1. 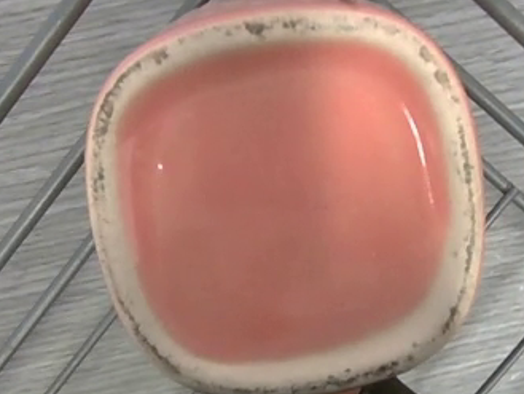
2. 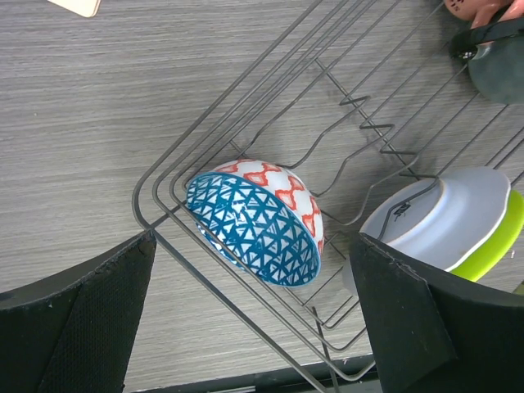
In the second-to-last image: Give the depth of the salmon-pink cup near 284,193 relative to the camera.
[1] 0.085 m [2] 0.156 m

1

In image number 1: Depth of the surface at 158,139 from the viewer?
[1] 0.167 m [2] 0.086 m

2

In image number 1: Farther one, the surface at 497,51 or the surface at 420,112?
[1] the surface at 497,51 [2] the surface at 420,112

1

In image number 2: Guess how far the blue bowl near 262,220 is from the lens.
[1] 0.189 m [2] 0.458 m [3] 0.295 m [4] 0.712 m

3

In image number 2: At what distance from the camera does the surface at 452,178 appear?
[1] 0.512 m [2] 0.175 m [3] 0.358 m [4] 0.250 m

4

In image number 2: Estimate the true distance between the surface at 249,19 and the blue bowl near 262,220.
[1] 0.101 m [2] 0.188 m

2

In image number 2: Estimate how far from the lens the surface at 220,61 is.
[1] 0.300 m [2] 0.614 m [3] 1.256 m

1

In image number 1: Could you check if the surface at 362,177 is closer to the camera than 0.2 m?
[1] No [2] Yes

2

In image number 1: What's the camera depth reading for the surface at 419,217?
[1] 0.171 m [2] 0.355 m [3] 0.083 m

3

